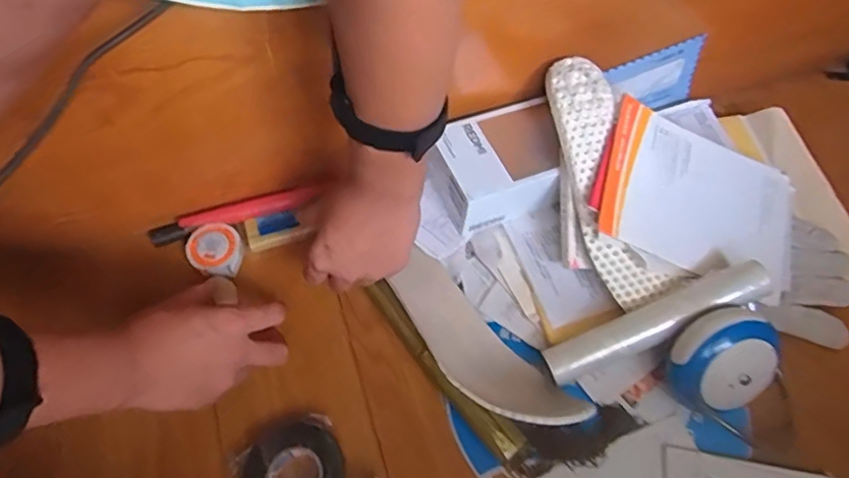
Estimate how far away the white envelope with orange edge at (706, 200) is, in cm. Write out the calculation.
Edges: (608, 163), (789, 252)
Real size ≈ 19.2 cm
Size in pixels = √((789 − 608)² + (252 − 163)²) = 202 px
Focal length ≈ 580 px
Depth = focal length × real size ÷ size in pixels = 580 × 19.2 ÷ 202 = 55.1 cm
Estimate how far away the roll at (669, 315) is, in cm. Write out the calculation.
Edges: (550, 369), (767, 271)
Real size ≈ 21.3 cm
Size in pixels = √((767 − 550)² + (369 − 271)²) = 238 px
Depth = focal length × real size ÷ size in pixels = 580 × 21.3 ÷ 238 = 51.9 cm
